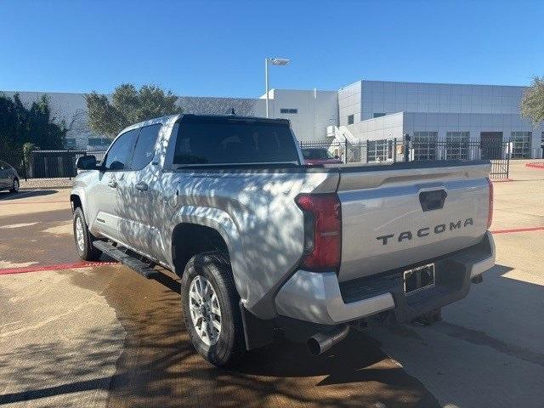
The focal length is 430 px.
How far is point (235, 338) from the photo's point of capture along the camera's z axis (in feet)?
10.00

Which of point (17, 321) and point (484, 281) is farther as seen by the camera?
point (484, 281)

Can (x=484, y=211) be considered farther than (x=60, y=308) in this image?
No

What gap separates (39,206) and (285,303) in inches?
581

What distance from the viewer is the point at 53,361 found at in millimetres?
3527

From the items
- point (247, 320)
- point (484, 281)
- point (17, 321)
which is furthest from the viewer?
point (484, 281)

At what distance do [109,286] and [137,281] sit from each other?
362 mm

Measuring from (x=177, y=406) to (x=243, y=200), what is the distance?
57.3 inches

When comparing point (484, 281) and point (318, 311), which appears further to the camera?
point (484, 281)

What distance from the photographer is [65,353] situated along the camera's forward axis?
368cm

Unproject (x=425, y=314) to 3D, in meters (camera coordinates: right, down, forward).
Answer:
(1.16, 0.84, 3.27)

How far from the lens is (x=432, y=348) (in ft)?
12.1

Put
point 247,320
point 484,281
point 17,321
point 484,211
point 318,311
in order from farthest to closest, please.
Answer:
point 484,281
point 17,321
point 484,211
point 247,320
point 318,311

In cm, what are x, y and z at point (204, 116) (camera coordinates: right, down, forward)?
(-70, -90, 448)

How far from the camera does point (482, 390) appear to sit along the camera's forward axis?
118 inches

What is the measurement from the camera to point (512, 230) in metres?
8.26

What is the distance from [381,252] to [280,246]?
666mm

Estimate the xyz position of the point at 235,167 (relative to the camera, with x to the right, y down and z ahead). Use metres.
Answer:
(-0.38, -0.38, 4.48)

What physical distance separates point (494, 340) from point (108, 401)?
3184mm

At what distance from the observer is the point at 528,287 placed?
506cm

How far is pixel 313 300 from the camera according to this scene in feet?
8.17

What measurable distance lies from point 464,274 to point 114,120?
3865 centimetres

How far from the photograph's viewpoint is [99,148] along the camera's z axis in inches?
1861
